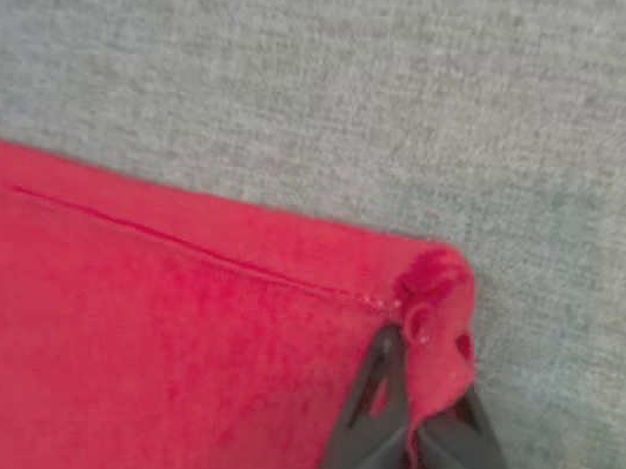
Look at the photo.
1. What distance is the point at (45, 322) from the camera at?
Depth: 11.7 centimeters.
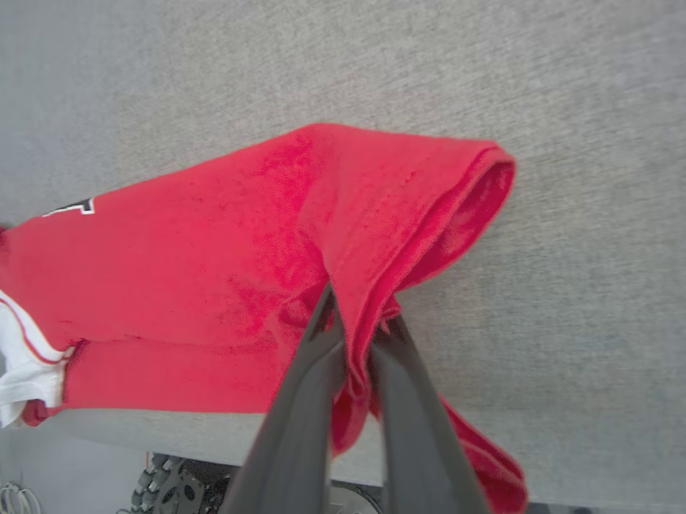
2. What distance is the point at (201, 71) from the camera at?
Depth: 17.5 centimeters.
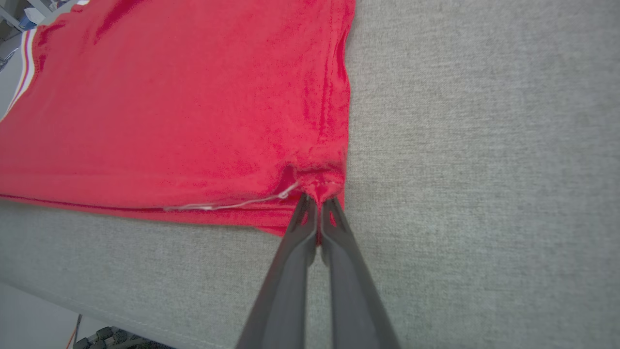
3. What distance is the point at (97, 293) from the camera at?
Depth: 16.6 centimeters.
